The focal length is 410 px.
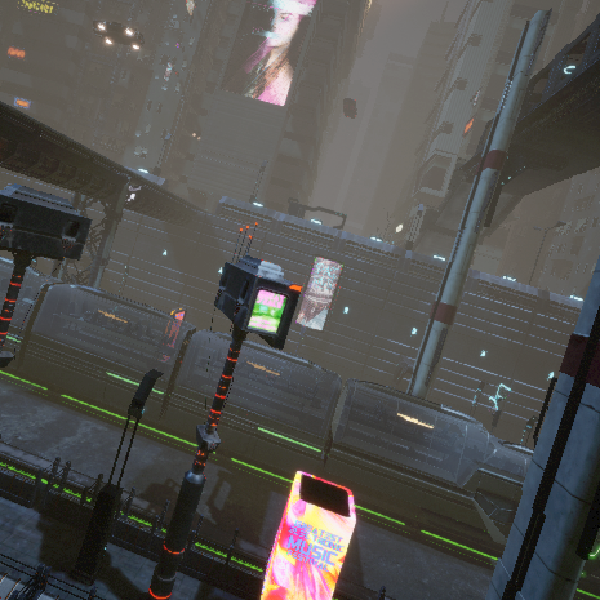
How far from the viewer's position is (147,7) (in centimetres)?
4894

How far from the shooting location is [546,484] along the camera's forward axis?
11.2 m

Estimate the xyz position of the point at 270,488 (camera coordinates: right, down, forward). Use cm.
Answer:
(-156, 917, 2104)

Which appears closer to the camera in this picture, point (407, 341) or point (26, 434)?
point (26, 434)

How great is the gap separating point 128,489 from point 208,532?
4.20 m

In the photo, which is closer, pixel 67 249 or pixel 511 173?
pixel 67 249

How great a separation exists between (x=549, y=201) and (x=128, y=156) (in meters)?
62.1

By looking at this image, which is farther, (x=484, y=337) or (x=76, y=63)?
(x=76, y=63)

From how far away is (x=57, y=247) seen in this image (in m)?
10.8

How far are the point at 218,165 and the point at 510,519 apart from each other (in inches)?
1692

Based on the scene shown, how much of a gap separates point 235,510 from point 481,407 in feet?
86.9

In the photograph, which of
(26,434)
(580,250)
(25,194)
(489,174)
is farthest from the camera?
(580,250)

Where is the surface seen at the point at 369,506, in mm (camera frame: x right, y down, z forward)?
(3371, 10214, 21830)

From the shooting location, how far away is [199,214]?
124 feet

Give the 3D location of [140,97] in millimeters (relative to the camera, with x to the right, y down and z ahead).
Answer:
(-22225, -28120, 53660)

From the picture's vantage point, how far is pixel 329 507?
1054cm

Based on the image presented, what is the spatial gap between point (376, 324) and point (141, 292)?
22111 millimetres

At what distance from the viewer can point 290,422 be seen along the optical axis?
23238mm

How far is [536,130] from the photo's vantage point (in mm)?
22474

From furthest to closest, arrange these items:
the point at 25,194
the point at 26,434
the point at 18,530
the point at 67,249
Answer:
the point at 26,434
the point at 18,530
the point at 67,249
the point at 25,194

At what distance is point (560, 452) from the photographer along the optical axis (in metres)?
11.1

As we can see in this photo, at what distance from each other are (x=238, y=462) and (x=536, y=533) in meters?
14.2

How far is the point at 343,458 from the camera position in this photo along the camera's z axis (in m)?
20.6
